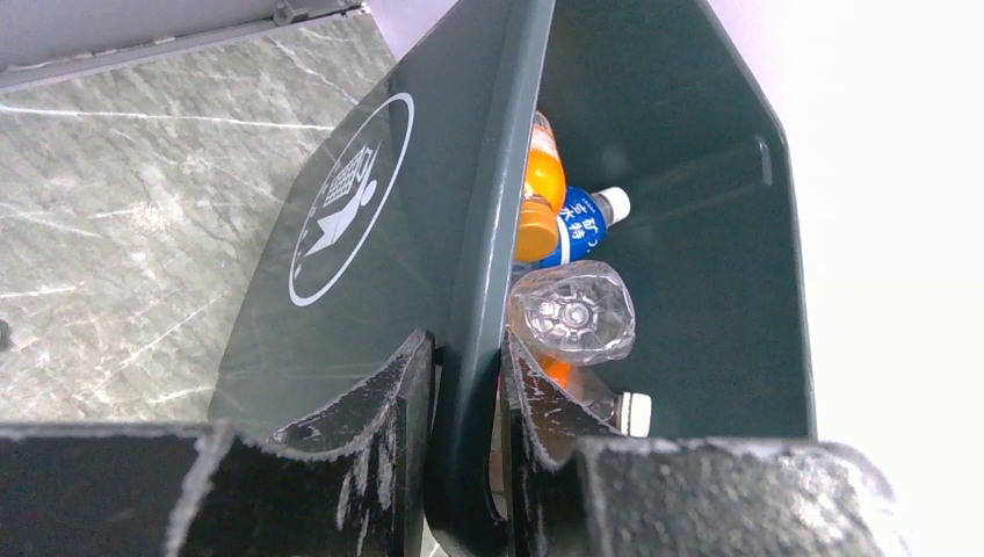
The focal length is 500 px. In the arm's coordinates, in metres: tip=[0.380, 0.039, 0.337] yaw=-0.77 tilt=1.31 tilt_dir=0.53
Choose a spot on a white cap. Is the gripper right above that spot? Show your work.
White cap: pixel (637, 403)
Spot straight below the gripper: (376, 358)
Gap right in the image: about 0.223 m
Gap up in the image: about -0.001 m
Image right, in the arm's axes = (cos(yaw), sin(yaw)) = (cos(-0.77), sin(-0.77)) = (0.718, -0.696)
Image up, in the arm's axes = (-sin(yaw), cos(yaw)) = (0.696, 0.718)
Move = gap right * image right + gap up * image up = 0.223 * (0.718, -0.696) + (-0.001) * (0.696, 0.718) = (0.159, -0.156) m
Target = tip + move = (0.380, 0.039) + (0.159, -0.156) = (0.539, -0.117) m
Distance to move = sqrt(0.159^2 + (-0.156)^2) = 0.223 m
Lined up (within 0.02 m)? 0.223 >= 0.02, so no
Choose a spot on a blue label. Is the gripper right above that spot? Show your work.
Blue label: pixel (583, 225)
Spot straight below the gripper: (376, 358)
Gap right in the image: about 0.206 m
Gap up in the image: about 0.135 m
Image right, in the arm's axes = (cos(yaw), sin(yaw)) = (cos(-0.77), sin(-0.77)) = (0.718, -0.696)
Image up, in the arm's axes = (-sin(yaw), cos(yaw)) = (0.696, 0.718)
Move = gap right * image right + gap up * image up = 0.206 * (0.718, -0.696) + 0.135 * (0.696, 0.718) = (0.242, -0.046) m
Target = tip + move = (0.380, 0.039) + (0.242, -0.046) = (0.622, -0.007) m
Distance to move = sqrt(0.242^2 + (-0.046)^2) = 0.246 m
Lined up (within 0.02 m)? 0.246 >= 0.02, so no
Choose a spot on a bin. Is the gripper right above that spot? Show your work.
Bin: pixel (388, 258)
Spot straight below the gripper: (376, 358)
Gap right in the image: about 0.008 m
Gap up in the image: about 0.044 m
Image right, in the arm's axes = (cos(yaw), sin(yaw)) = (cos(-0.77), sin(-0.77)) = (0.718, -0.696)
Image up, in the arm's axes = (-sin(yaw), cos(yaw)) = (0.696, 0.718)
Move = gap right * image right + gap up * image up = 0.008 * (0.718, -0.696) + 0.044 * (0.696, 0.718) = (0.036, 0.026) m
Target = tip + move = (0.380, 0.039) + (0.036, 0.026) = (0.416, 0.065) m
Distance to move = sqrt(0.036^2 + 0.026^2) = 0.044 m
Lined up (within 0.02 m)? 0.044 >= 0.02, so no
